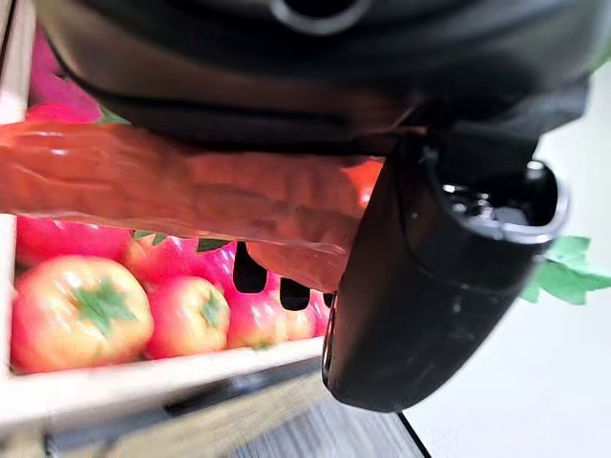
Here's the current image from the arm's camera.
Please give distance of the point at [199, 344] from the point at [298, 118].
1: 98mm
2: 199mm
2
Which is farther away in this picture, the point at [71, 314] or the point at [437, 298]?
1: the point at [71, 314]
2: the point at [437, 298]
1
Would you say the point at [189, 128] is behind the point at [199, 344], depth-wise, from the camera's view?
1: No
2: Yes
1
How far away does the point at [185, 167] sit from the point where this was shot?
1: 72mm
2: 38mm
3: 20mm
1
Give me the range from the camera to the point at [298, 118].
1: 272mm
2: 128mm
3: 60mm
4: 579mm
3
